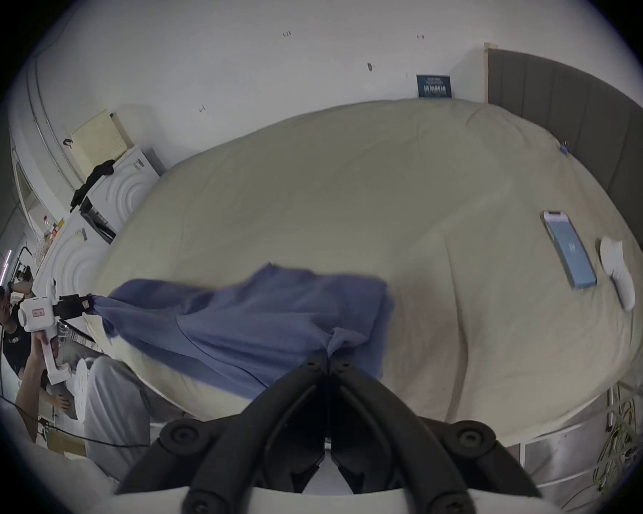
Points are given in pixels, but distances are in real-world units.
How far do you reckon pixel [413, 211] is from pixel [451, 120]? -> About 45.8 cm
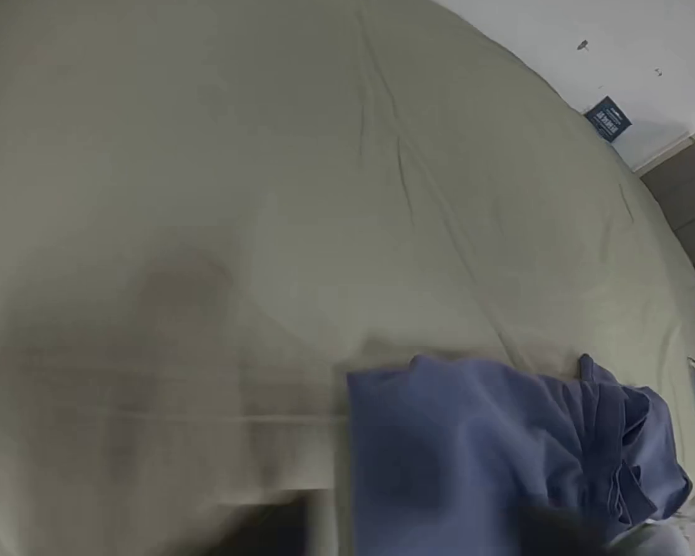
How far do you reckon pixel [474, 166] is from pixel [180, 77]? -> About 28.2 cm
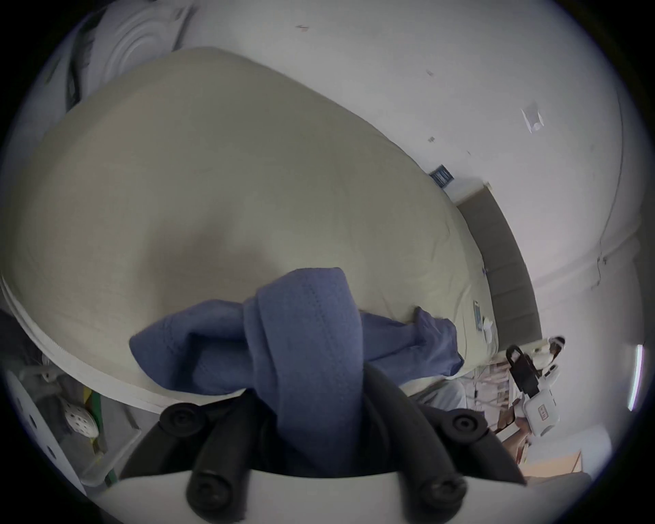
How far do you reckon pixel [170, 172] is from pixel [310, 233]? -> About 26.9 cm
